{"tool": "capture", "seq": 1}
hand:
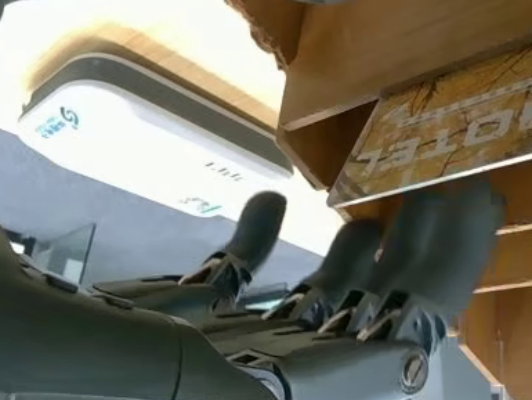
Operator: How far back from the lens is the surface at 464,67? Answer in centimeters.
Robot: Somewhere near 12cm.
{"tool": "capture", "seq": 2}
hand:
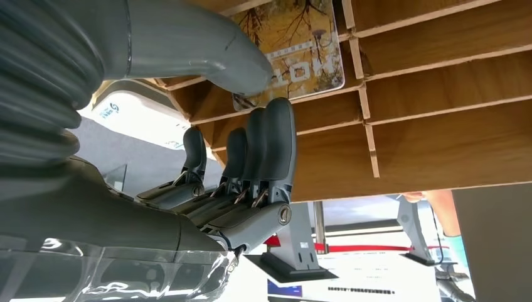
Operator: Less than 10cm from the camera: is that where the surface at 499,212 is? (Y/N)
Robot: N
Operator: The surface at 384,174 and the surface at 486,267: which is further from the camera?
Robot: My answer is the surface at 486,267.
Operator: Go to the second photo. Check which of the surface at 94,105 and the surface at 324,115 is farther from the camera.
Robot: The farther one is the surface at 94,105.
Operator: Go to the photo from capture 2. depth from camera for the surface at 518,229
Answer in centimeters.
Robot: The depth is 24cm.
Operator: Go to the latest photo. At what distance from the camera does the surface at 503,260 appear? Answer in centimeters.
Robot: Roughly 23cm.
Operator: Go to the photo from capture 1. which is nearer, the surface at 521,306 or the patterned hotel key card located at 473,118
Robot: Going with the patterned hotel key card located at 473,118.
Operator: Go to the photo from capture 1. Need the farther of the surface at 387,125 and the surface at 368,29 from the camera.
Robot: The surface at 368,29 is more distant.
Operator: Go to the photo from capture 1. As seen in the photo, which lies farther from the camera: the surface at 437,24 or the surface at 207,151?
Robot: The surface at 207,151, it's more distant.
